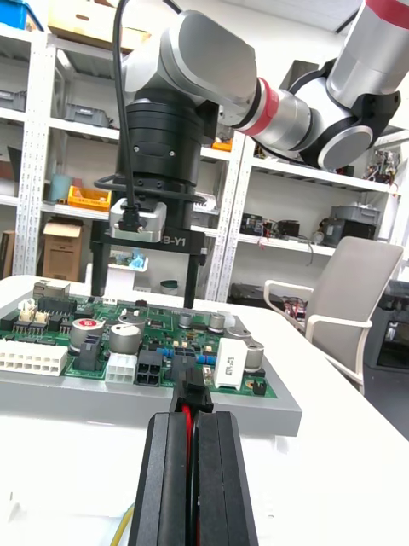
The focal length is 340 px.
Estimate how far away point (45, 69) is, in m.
2.10
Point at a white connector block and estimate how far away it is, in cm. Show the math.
Location: (38, 359)
Edges: (31, 372), (34, 343)
Size in pixels = √((34 − 31)² + (372 − 343)²) = 29 px
True size ≈ 1.5 cm
Depth = focal length × true size / size in pixels = 340 × 1.5 / 29 = 17.6 cm
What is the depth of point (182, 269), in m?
2.89
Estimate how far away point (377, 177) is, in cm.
269.5
